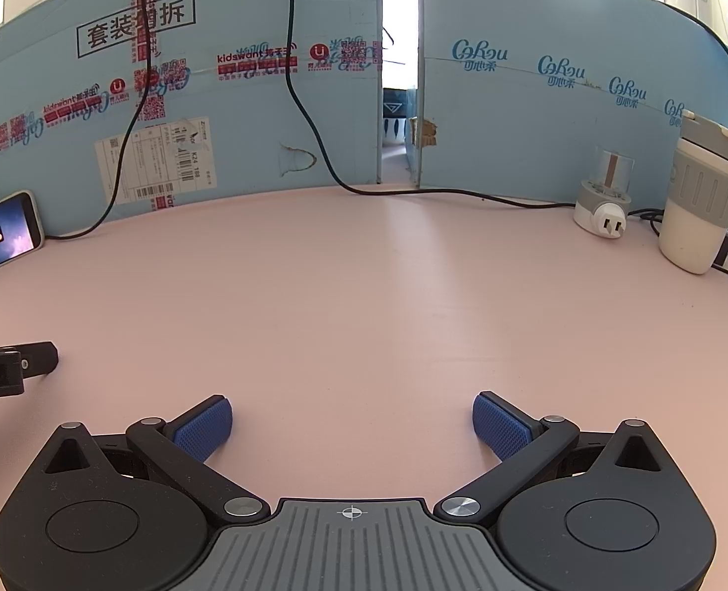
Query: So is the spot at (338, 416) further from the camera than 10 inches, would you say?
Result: no
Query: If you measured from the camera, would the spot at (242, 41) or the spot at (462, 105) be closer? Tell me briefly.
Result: Looks like the spot at (242, 41).
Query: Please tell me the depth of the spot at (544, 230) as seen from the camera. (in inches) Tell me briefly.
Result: Close to 11.8 inches.
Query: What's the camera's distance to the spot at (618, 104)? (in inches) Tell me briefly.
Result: About 11.3 inches from the camera.
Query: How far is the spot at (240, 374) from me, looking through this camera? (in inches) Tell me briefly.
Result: Close to 6.5 inches.
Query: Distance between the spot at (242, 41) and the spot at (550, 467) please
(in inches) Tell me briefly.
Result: Just about 14.4 inches.
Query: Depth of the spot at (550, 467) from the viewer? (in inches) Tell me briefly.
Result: Depth: 2.7 inches.
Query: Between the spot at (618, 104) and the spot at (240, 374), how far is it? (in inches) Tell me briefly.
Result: I get 16.8 inches.
